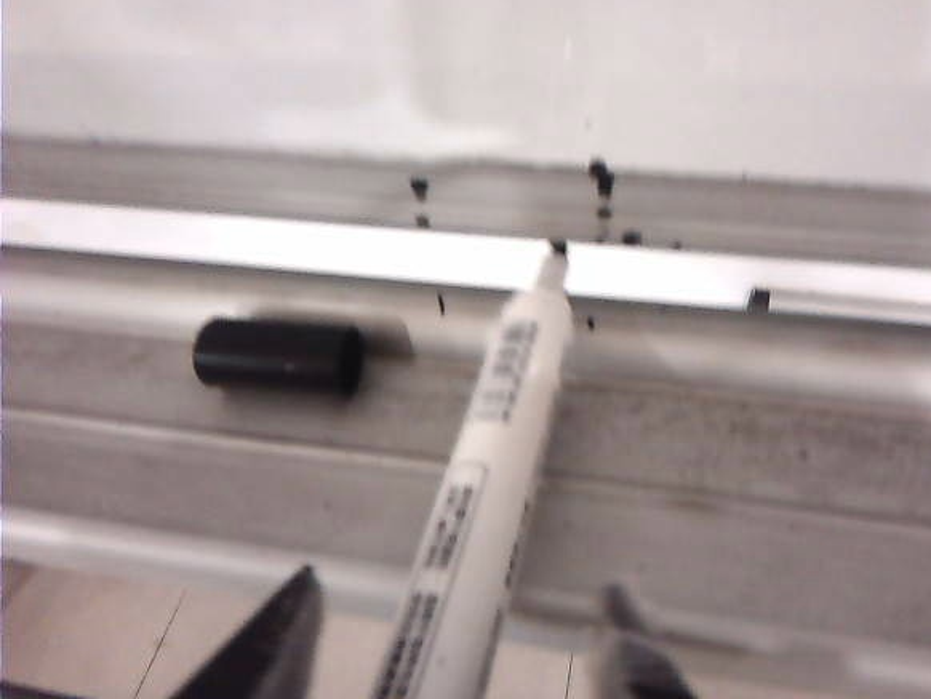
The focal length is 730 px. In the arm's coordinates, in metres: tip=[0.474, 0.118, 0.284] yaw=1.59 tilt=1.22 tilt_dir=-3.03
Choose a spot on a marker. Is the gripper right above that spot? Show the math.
Marker: pixel (439, 658)
Where the gripper would land: (460, 607)
Gap right in the picture ≈ 0.005 m (as if seen from straight overhead; perspective puts the point's pixel left of the landing spot)
Gap up in the picture ≈ -0.017 m
Picture right, in the arm's axes = (cos(yaw), sin(yaw)) = (cos(1.59), sin(1.59)) = (-0.019, 1.000)
Picture up, in the arm's axes = (-sin(yaw), cos(yaw)) = (-1.000, -0.019)
Move = gap right × picture right + gap up × picture up = 0.005 × (-0.019, 1.000) + (-0.017) × (-1.000, -0.019) = (0.017, 0.005) m
Goal = tip + move = (0.474, 0.118) + (0.017, 0.005) = (0.491, 0.123) m
Distance to move = √(0.017² + 0.005²) = 0.018 m
Lined up (within 0.02 m)? 0.018 < 0.02, so yes
